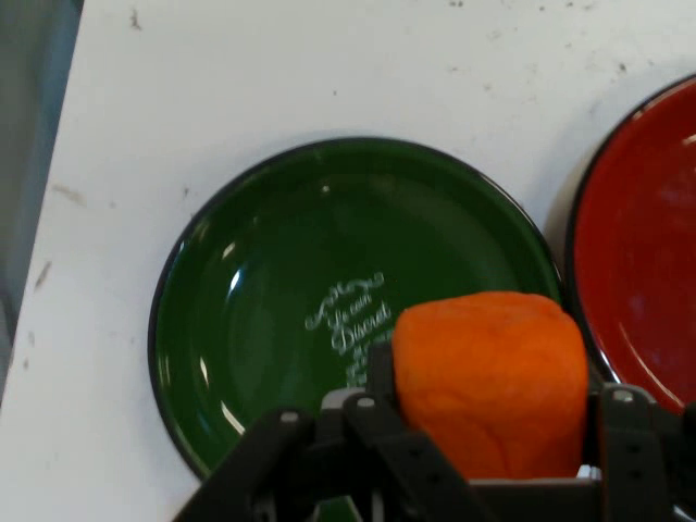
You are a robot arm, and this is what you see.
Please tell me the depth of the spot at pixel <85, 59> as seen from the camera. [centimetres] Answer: 44 cm
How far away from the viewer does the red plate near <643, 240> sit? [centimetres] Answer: 37 cm
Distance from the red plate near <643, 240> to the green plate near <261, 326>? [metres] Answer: 0.22 m
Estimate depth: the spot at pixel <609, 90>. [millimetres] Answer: 406 mm
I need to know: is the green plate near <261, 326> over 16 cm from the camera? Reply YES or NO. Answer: YES
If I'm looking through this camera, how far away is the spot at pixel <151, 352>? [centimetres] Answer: 35 cm
